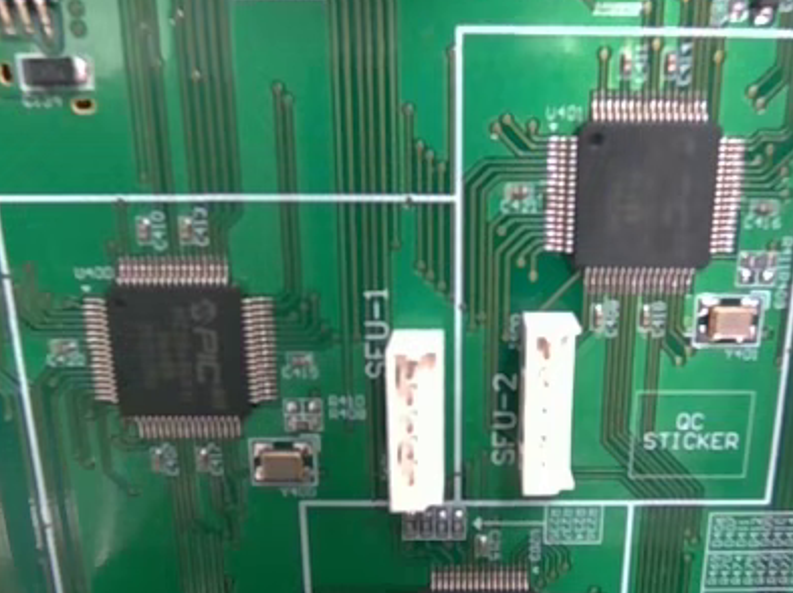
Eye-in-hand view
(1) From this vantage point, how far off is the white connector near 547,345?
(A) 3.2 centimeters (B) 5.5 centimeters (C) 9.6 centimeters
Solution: (B)
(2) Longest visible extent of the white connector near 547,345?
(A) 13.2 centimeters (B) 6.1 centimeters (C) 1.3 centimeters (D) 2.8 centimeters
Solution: (C)
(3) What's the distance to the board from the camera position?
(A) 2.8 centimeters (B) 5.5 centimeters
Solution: (B)
